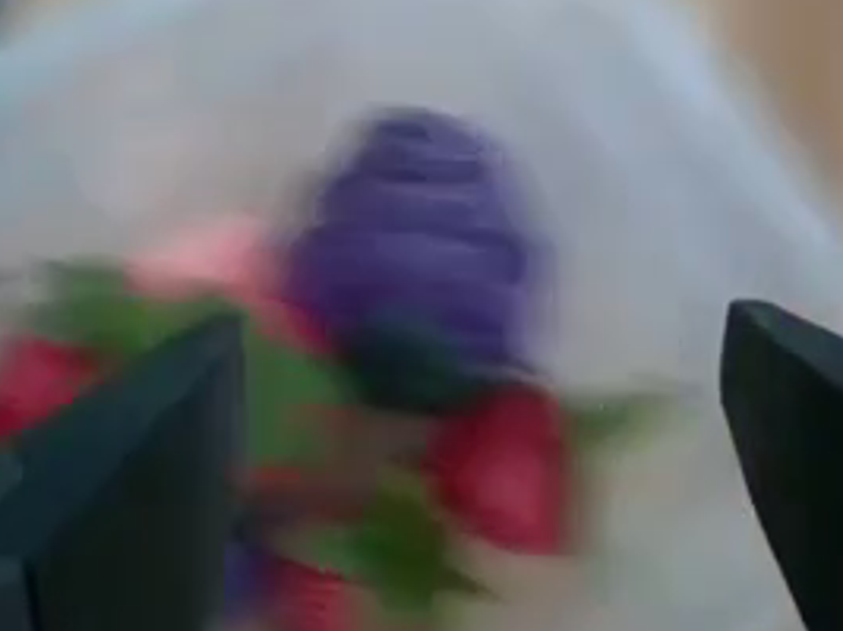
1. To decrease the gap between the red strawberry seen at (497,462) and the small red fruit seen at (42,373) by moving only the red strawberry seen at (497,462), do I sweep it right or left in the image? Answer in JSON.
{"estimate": "left"}
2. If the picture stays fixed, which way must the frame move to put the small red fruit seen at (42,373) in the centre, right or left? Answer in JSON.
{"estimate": "left"}
